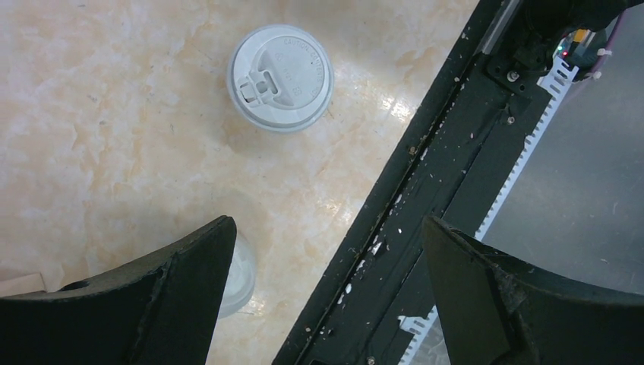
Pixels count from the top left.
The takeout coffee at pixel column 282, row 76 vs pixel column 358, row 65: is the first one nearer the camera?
yep
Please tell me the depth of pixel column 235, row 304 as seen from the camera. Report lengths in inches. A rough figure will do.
Depth: 13 in.
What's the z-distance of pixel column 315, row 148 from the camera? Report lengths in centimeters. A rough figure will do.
Around 38 cm.
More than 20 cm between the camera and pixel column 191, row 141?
yep
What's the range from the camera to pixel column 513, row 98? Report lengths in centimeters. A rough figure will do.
Roughly 41 cm from the viewpoint.
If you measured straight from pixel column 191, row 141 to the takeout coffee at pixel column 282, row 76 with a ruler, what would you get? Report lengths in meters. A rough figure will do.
It comes to 0.15 m.
